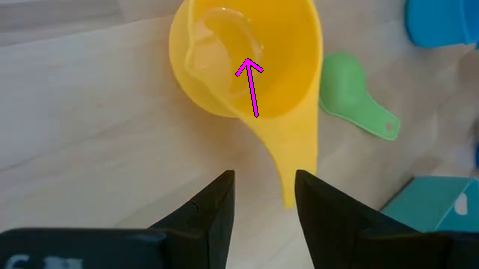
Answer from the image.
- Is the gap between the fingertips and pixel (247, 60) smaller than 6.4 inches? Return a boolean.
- true
